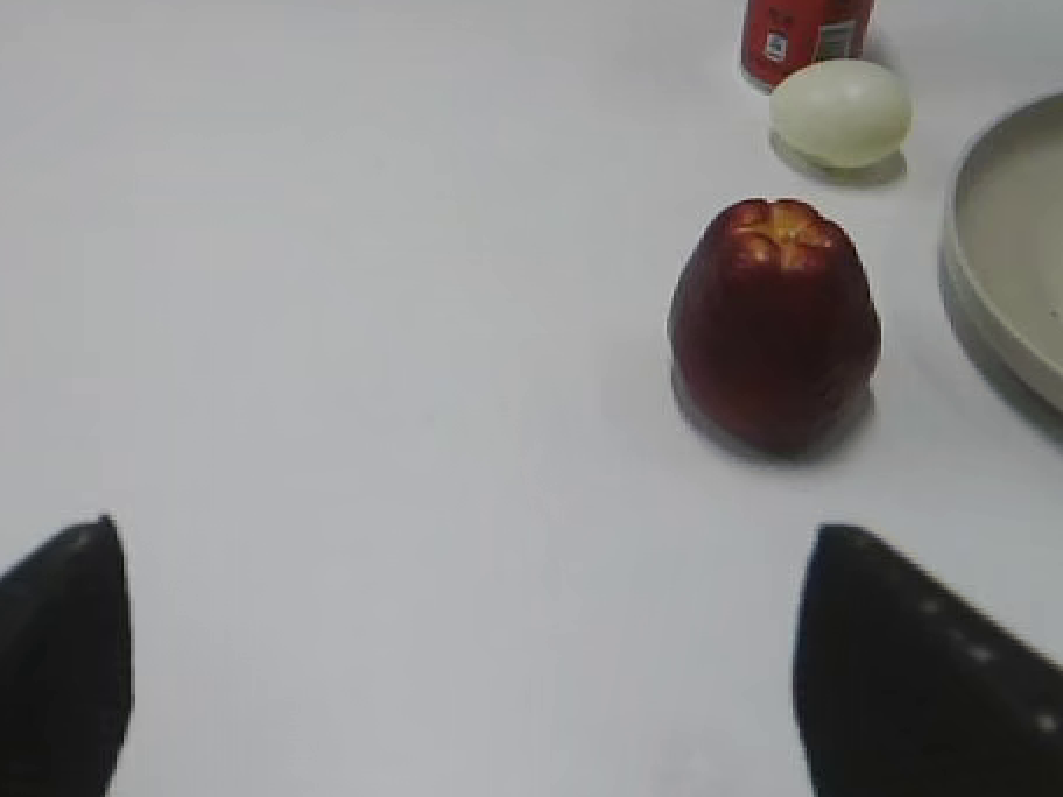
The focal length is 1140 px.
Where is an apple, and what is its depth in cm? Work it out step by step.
Location: (775, 322)
Endpoints: (671, 302), (879, 354)
Size in the image = √((879 - 671)² + (354 - 302)²) = 214 px
Real size ≈ 7.2 cm
Depth = focal length · real size / size in the image = 1140 · 7.2 / 214 = 38.4 cm
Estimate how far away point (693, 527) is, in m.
0.401
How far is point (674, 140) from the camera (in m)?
0.541
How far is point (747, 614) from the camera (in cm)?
37.7
